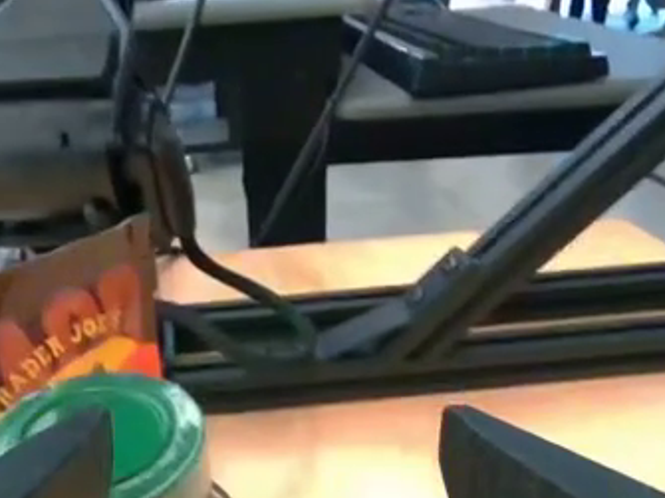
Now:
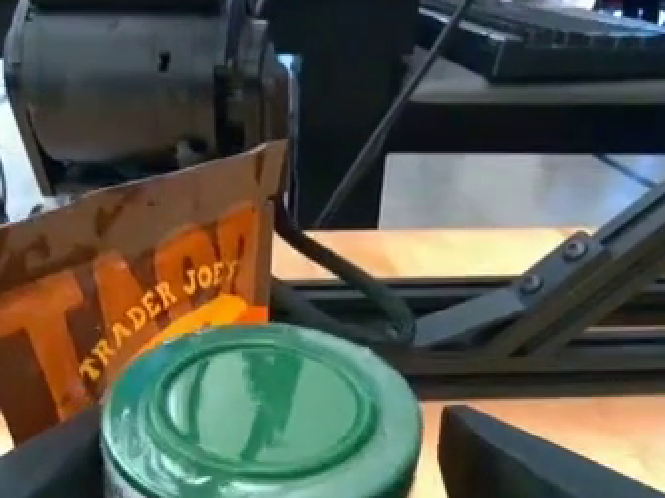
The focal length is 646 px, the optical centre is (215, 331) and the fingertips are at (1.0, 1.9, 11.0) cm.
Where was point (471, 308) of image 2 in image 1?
[368, 319]
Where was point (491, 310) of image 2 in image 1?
[384, 320]
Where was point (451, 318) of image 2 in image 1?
[352, 329]
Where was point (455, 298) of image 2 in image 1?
[360, 309]
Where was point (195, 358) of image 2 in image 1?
[51, 404]
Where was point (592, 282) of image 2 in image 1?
[465, 292]
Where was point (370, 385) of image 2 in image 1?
[172, 414]
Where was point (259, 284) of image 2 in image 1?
[146, 325]
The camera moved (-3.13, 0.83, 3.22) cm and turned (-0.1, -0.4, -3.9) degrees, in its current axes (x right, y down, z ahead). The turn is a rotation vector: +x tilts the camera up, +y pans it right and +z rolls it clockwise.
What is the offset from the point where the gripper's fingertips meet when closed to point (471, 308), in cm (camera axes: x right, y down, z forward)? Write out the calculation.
Same point in image 1: (368, 319)
Lens distortion: small
Without the rotation = (368, 319) rotated by (0.1, 0.4, 3.9) degrees = (373, 328)
Parallax in x = 373 - 471 = -98 px
Pixels from centre = 373 - 215 = 158 px
Depth = (focal length * move right - pixels from centre * move ahead) / parallax = (646 * (-3.13) - 158 * 3.22) / (-98) = (-2021.98 - 508.76) / (-98) = -2530.74 / (-98) = 25.8 cm
Right of the camera = (x - centre x) * depth / focal length = (471 - 215) * 25.8 / 646 = 10.2 cm
Down from the camera = (y - centre y) * depth / focal length = (308 - 331) * 25.8 / 646 = -0.9 cm
From the fingertips = (right, down, depth) - fingertips = (10.2, -0.9, 25.8) - (1.0, 1.9, 11.0) = (9.2, -2.8, 14.8) cm
Between the fingers? no
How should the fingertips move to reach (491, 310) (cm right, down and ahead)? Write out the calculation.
Same point in image 1: (384, 320)
Lens distortion: small
Without the rotation = (384, 320) rotated by (0.1, 0.4, 3.9) degrees = (389, 331)
Parallax in x = 389 - 491 = -102 px
Pixels from centre = 389 - 215 = 174 px
Depth = (focal length * move right - pixels from centre * move ahead) / parallax = (646 * (-3.13) - 174 * 3.22) / (-102) = (-2021.98 - 560.28) / (-102) = -2582.26 / (-102) = 25.3 cm
Right of the camera = (x - centre x) * depth / focal length = (491 - 215) * 25.3 / 646 = 10.8 cm
Down from the camera = (y - centre y) * depth / focal length = (310 - 331) * 25.3 / 646 = -0.8 cm
From the fingertips = (right, down, depth) - fingertips = (10.8, -0.8, 25.3) - (1.0, 1.9, 11.0) = (9.8, -2.7, 14.3) cm
Between the fingers? no
